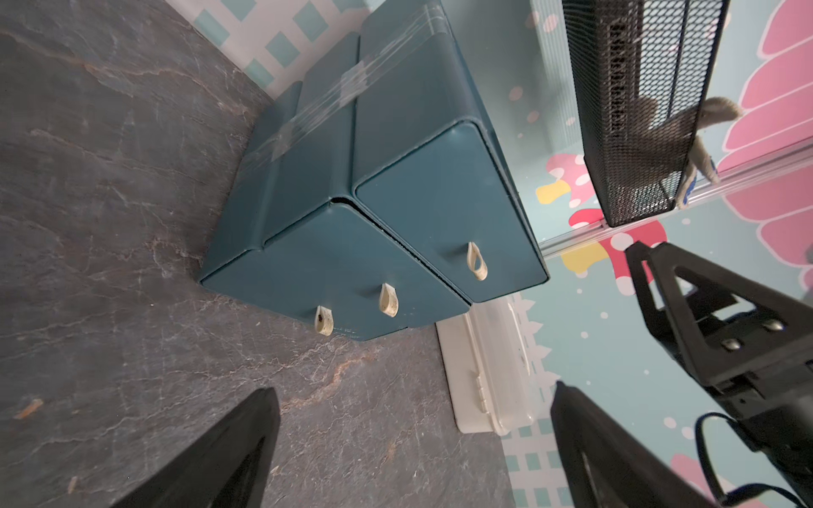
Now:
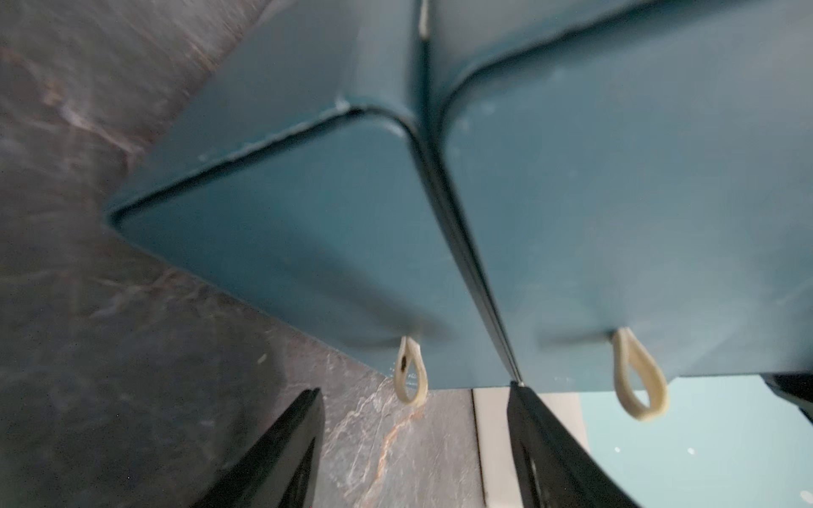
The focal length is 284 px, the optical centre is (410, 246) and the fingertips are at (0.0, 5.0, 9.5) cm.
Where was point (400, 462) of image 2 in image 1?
[352, 379]
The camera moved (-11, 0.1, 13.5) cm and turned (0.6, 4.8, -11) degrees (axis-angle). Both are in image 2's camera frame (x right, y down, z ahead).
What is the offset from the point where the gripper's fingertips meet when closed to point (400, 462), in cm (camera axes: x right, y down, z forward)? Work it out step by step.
Match in image 1: (352, 379)
Lens distortion: small
With the camera's turn undone = (352, 379) rotated by (-0.6, -4.8, 11) degrees = (301, 370)
Shift in x = 301 - 400 = -99 px
Pixels from centre = 301 - 410 = -109 px
Depth = (focal length · move right - pixels from centre · move ahead) / shift = (284 · (-11) - (-109) · 13.5) / (-99) = (-3124 - (-1471.5)) / (-99) = -1652.5 / (-99) = 16.7 cm
Right of the camera ≈ -0.6 cm
Down from the camera ≈ 11.9 cm
From the fingertips = (right, down, depth) - fingertips = (-0.6, 11.9, 16.7) - (0.0, 5.0, 9.5) = (-0.6, 6.9, 7.2) cm
Is that point where the fingertips would close? no
